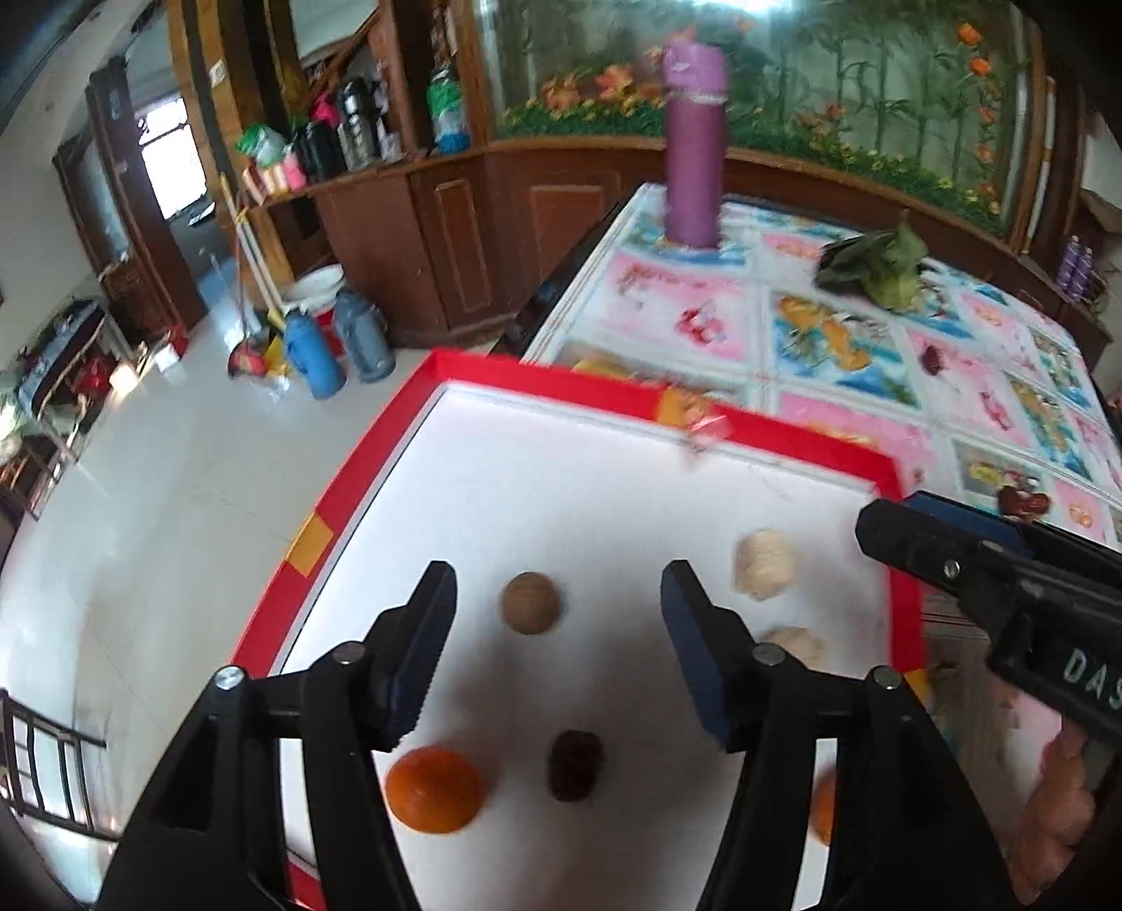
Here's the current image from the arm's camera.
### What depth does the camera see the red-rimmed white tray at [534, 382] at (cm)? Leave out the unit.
22.4

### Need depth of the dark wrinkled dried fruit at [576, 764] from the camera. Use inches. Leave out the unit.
4.4

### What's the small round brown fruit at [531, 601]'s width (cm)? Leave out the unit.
2.3

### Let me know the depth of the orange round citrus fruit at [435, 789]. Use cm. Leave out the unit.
9.8

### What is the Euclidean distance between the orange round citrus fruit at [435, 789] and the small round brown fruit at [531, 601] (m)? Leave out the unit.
0.074

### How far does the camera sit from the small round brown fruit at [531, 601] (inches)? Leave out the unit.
5.8

